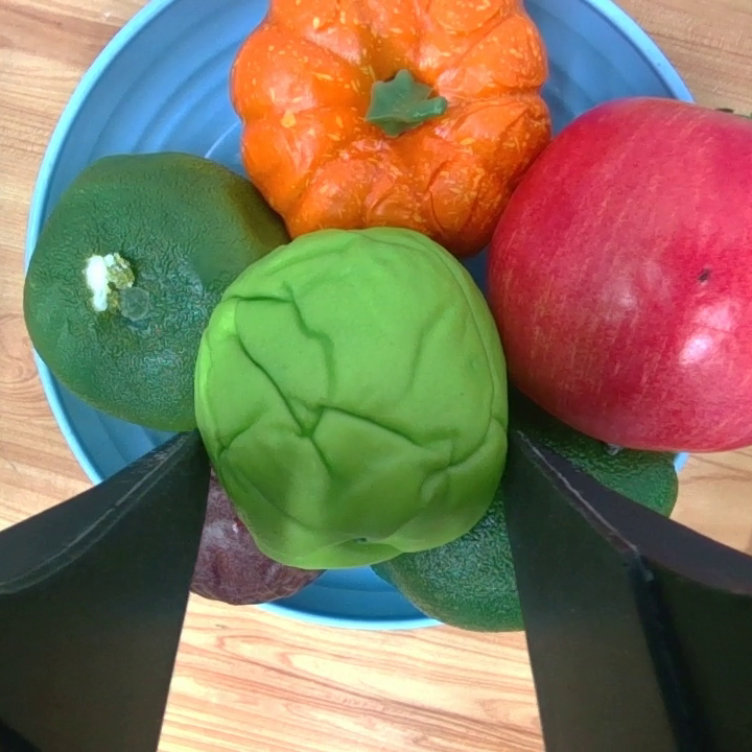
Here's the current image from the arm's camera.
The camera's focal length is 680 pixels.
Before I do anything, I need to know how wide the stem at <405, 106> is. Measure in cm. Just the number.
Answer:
1.6
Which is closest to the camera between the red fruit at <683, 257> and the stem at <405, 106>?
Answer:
red fruit
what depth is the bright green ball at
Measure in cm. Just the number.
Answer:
11.8
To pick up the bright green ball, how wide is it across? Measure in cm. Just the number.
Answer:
6.1
